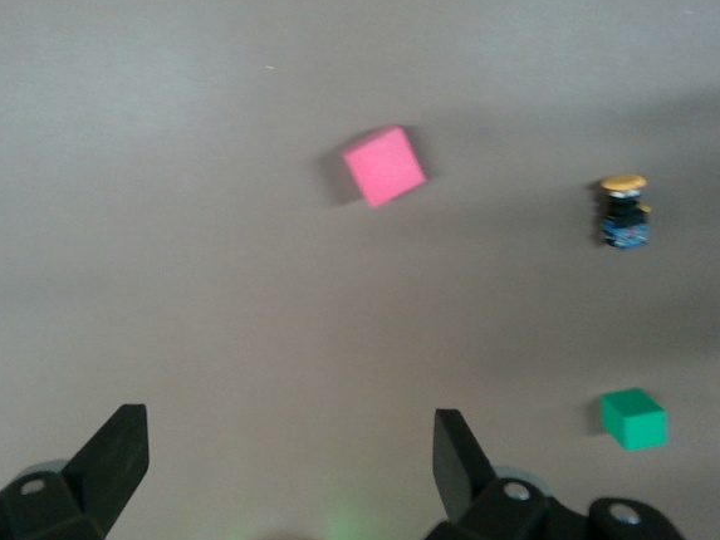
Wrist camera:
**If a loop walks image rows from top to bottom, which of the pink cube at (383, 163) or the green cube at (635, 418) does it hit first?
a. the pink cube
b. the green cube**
a. the pink cube

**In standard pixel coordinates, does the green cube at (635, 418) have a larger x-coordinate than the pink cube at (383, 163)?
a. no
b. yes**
b. yes

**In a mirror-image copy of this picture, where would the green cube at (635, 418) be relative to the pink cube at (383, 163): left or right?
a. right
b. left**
b. left

